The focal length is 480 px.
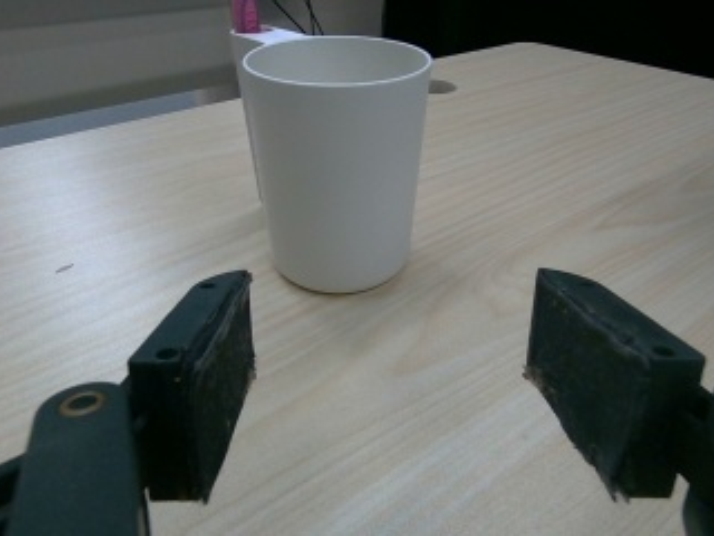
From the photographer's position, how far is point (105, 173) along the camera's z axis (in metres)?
0.33

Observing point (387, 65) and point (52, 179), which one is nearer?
point (387, 65)

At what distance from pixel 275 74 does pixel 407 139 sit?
0.07 metres

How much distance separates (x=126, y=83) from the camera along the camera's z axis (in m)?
1.43

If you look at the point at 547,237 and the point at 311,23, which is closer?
the point at 547,237

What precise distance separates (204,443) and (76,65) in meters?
1.59

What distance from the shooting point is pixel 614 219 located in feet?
0.91

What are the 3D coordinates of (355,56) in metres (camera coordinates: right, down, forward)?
(-0.001, -0.098, 0.224)

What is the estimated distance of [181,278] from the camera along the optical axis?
0.776 ft

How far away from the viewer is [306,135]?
17.7 centimetres

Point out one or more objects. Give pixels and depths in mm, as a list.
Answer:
- white cylindrical cup [338,157]: 181 mm

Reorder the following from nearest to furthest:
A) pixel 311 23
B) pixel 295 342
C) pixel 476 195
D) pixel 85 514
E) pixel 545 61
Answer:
pixel 85 514 < pixel 295 342 < pixel 476 195 < pixel 545 61 < pixel 311 23

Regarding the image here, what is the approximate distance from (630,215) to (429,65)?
17.1 cm

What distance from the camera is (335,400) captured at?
0.18 meters

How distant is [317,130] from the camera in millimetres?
175

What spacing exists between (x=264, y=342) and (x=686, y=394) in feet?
0.52

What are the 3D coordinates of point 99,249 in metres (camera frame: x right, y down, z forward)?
(-0.139, -0.010, 0.257)

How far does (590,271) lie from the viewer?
239 mm
